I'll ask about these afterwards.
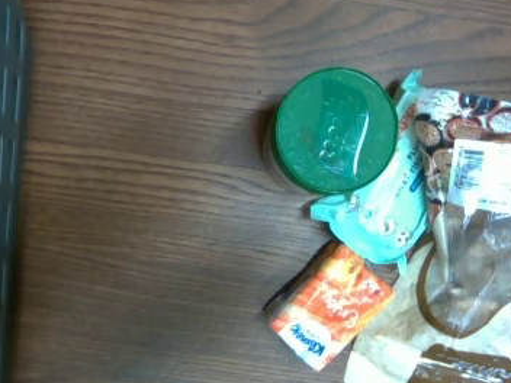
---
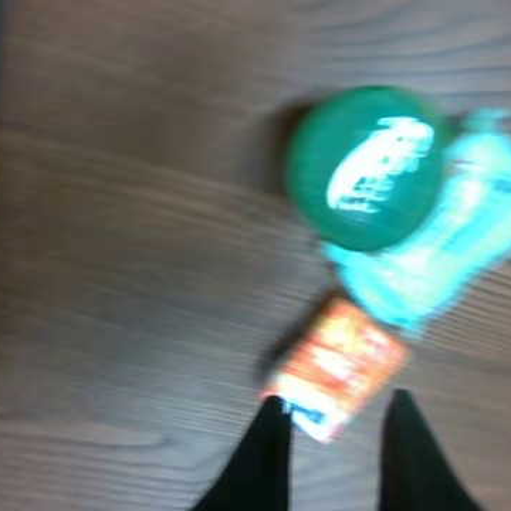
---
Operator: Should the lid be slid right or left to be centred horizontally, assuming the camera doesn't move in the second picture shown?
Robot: Left
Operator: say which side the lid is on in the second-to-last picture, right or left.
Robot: Right
